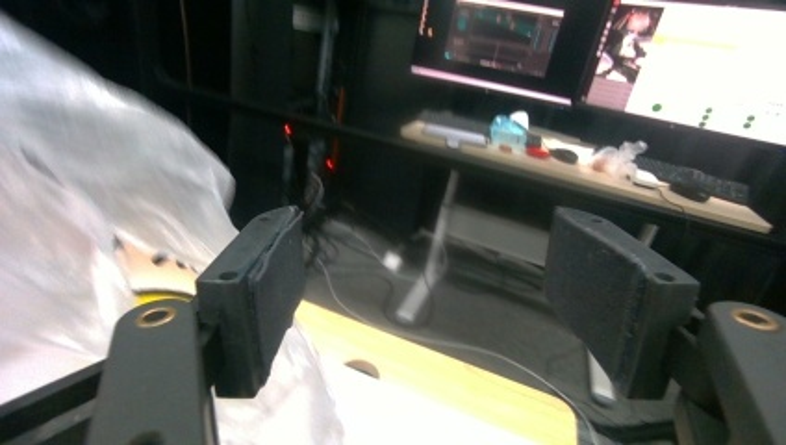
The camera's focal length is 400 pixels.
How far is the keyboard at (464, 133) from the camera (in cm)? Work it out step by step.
Real size: about 23.9 cm
Edges: (421, 121), (489, 140)
Apparent size = sqrt((489 - 421)^2 + (140 - 121)^2) = 71 px
Depth = focal length * real size / apparent size = 400 * 23.9 / 71 = 134.6 cm
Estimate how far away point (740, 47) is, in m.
1.135
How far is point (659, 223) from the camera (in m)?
0.963
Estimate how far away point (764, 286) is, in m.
1.655
